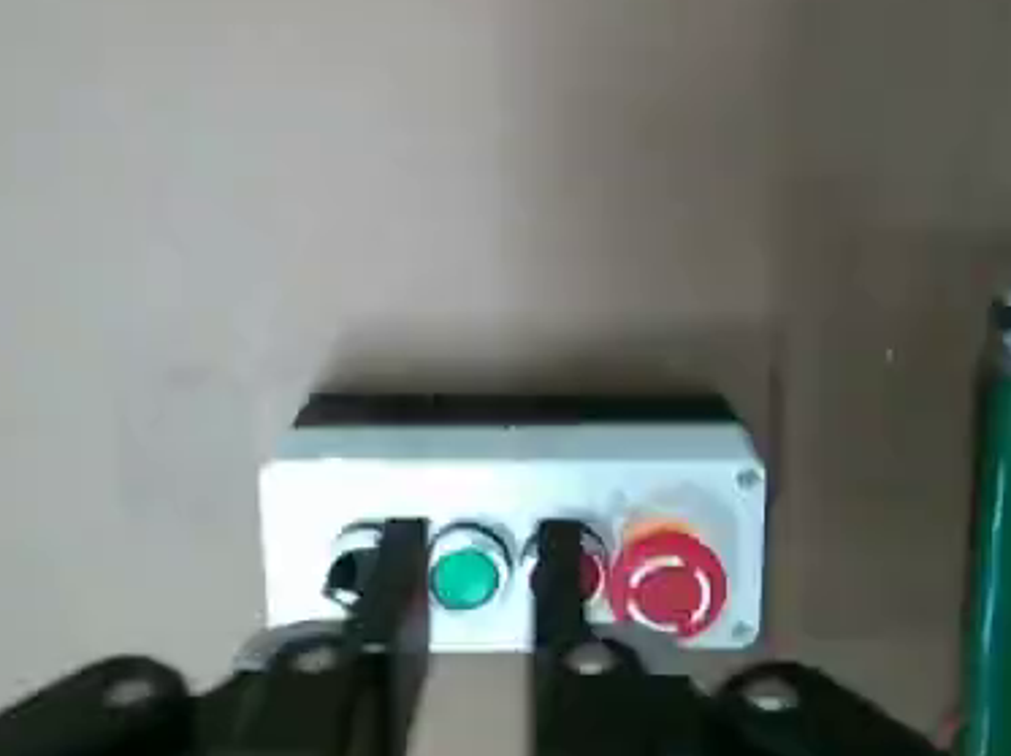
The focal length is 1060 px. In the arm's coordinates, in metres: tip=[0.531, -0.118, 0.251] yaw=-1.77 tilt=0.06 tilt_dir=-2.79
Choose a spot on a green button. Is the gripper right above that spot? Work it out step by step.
Green button: at (462, 578)
Going straight down, the gripper lands at: (511, 253)
Gap right in the picture ≈ -0.016 m
Gap up in the picture ≈ -0.095 m
Picture right, in the arm's axes = (cos(yaw), sin(yaw)) = (cos(-1.77), sin(-1.77)) = (-0.198, -0.980)
Picture up, in the arm's axes = (-sin(yaw), cos(yaw)) = (0.980, -0.198)
Move = gap right × picture right + gap up × picture up = -0.016 × (-0.198, -0.980) + (-0.095) × (0.980, -0.198) = (-0.090, 0.034) m
Goal = tip + move = (0.531, -0.118) + (-0.090, 0.034) = (0.441, -0.084) m
Distance to move = √((-0.090)² + 0.034²) = 0.096 m
Lined up (within 0.02 m)? 0.096 ≥ 0.02, so no
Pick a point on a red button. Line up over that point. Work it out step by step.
Red button: at (665, 578)
Going straight down, the gripper lands at: (511, 253)
Gap right in the picture ≈ 0.050 m
Gap up in the picture ≈ -0.092 m
Picture right, in the arm's axes = (cos(yaw), sin(yaw)) = (cos(-1.77), sin(-1.77)) = (-0.198, -0.980)
Picture up, in the arm's axes = (-sin(yaw), cos(yaw)) = (0.980, -0.198)
Move = gap right × picture right + gap up × picture up = 0.050 × (-0.198, -0.980) + (-0.092) × (0.980, -0.198) = (-0.100, -0.031) m
Goal = tip + move = (0.531, -0.118) + (-0.100, -0.031) = (0.431, -0.149) m
Distance to move = √((-0.100)² + (-0.031)²) = 0.105 m
Lined up to begin with (within 0.02 m)? 0.105 ≥ 0.02, so no
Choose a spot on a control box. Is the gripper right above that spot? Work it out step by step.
Control box: at (659, 475)
Going straight down, the gripper lands at: (511, 253)
Gap right in the picture ≈ 0.050 m
Gap up in the picture ≈ -0.064 m
Picture right, in the arm's axes = (cos(yaw), sin(yaw)) = (cos(-1.77), sin(-1.77)) = (-0.198, -0.980)
Picture up, in the arm's axes = (-sin(yaw), cos(yaw)) = (0.980, -0.198)
Move = gap right × picture right + gap up × picture up = 0.050 × (-0.198, -0.980) + (-0.064) × (0.980, -0.198) = (-0.073, -0.036) m
Goal = tip + move = (0.531, -0.118) + (-0.073, -0.036) = (0.458, -0.154) m
Distance to move = √((-0.073)² + (-0.036)²) = 0.081 m
Lined up (within 0.02 m)? 0.081 ≥ 0.02, so no
